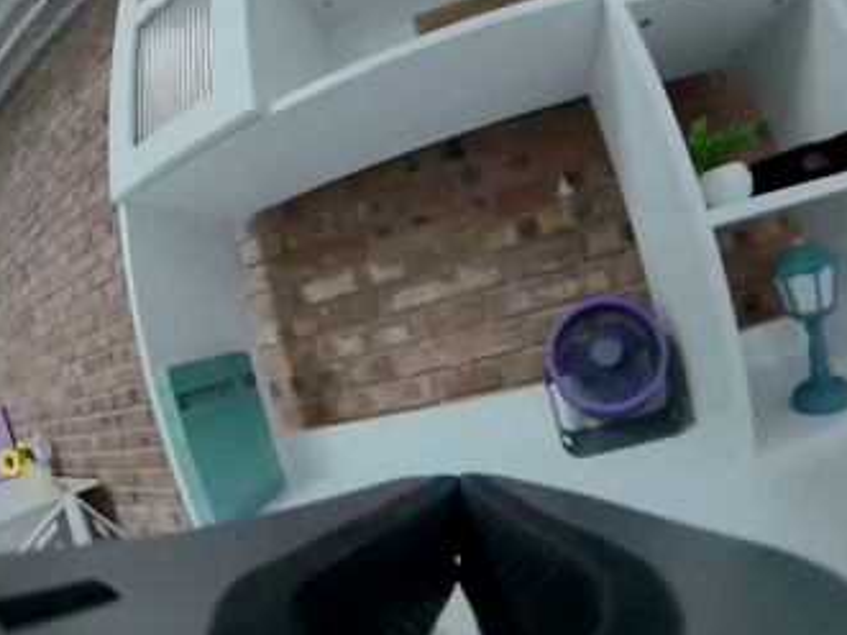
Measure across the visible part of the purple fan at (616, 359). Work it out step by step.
Actual size ≈ 14.7 cm
Edges: (548, 359), (666, 359)
Apparent size = 666 − 548 = 118 px
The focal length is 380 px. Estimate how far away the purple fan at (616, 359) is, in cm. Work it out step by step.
Distance = focal length × actual size / apparent size = 380 × 14.7 / 118 = 47.3 cm
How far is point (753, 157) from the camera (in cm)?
53.1
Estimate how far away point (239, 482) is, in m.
0.498
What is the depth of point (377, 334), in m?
0.709
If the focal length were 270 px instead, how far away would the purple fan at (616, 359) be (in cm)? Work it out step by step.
Distance = focal length × actual size / apparent size = 270 × 14.7 / 118 = 33.6 cm
